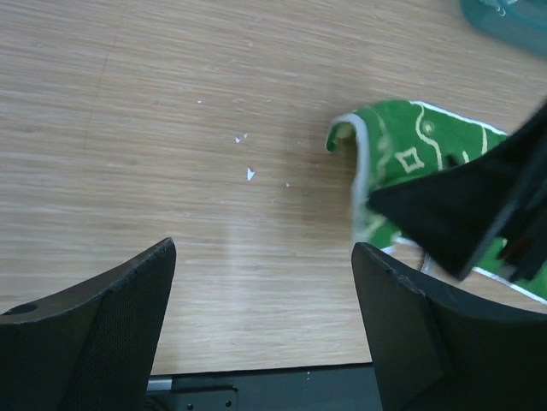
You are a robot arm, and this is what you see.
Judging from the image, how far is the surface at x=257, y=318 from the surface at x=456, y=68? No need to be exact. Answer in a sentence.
In the real scene, the surface at x=257, y=318 and the surface at x=456, y=68 are separated by 44 cm, point to point.
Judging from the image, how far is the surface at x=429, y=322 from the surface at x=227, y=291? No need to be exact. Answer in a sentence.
In the real scene, the surface at x=429, y=322 and the surface at x=227, y=291 are separated by 32 cm, point to point.
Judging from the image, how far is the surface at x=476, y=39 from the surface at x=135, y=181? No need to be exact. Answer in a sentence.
In the real scene, the surface at x=476, y=39 and the surface at x=135, y=181 are separated by 52 cm, point to point.
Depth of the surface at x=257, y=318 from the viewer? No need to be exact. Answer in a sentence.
From where the picture was taken, the surface at x=257, y=318 is about 38 cm away.
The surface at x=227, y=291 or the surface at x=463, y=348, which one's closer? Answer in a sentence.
Of the surface at x=227, y=291 and the surface at x=463, y=348, the one nearer the lens is the surface at x=463, y=348.
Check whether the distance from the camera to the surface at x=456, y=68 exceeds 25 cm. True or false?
true
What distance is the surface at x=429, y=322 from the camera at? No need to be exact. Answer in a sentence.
Seen from the camera, the surface at x=429, y=322 lies at a depth of 8 cm.
